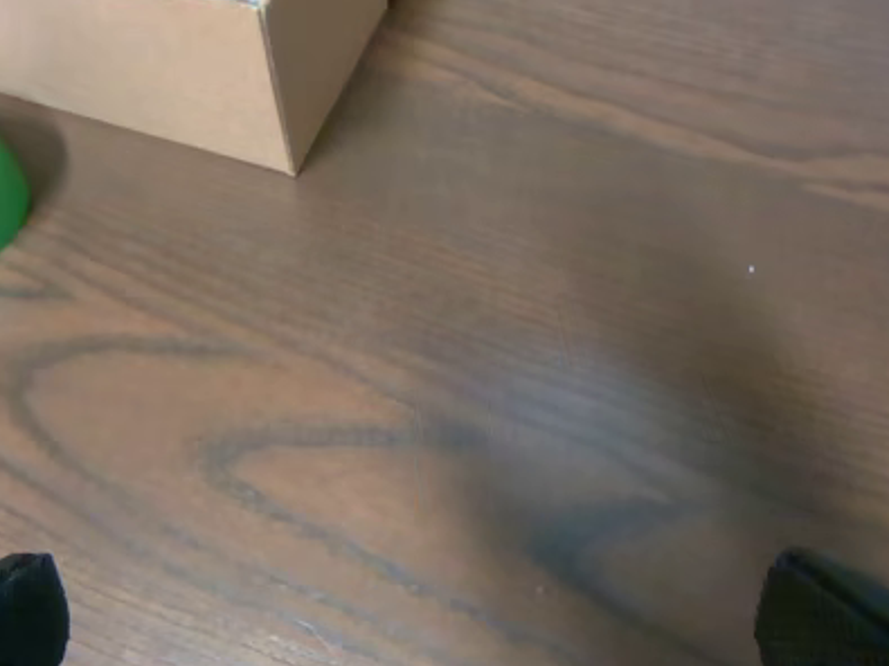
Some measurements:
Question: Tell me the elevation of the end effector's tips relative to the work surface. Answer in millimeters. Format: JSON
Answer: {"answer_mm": 184}

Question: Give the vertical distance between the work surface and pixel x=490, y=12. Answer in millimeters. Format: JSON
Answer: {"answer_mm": 0}

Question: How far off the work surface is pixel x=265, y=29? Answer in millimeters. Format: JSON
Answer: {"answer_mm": 89}

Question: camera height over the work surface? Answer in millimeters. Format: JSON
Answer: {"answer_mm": 285}

